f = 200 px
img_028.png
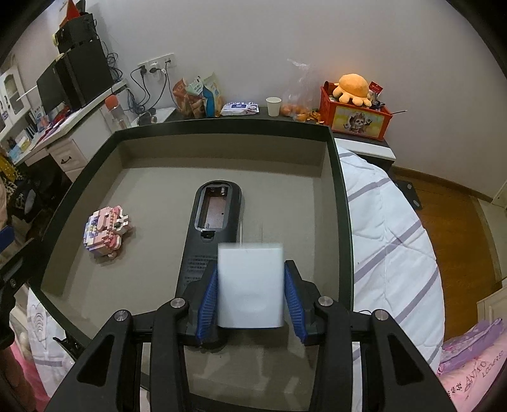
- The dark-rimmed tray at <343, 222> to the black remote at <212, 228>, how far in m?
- 0.100 m.
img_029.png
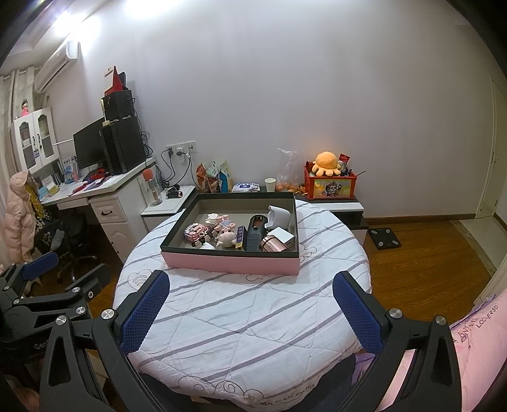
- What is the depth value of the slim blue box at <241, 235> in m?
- 0.418 m.
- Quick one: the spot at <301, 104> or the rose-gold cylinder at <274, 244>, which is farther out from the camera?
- The spot at <301, 104>.
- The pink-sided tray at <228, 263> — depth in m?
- 0.362 m.
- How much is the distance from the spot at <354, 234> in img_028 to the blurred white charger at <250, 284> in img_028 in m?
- 0.117 m.
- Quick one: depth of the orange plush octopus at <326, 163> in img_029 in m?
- 1.118 m.
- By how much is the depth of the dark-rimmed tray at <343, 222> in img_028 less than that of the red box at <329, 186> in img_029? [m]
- 1.038 m.
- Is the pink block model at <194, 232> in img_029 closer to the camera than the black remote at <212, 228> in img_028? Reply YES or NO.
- NO.
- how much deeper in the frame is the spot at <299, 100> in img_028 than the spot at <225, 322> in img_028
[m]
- 0.716 m.
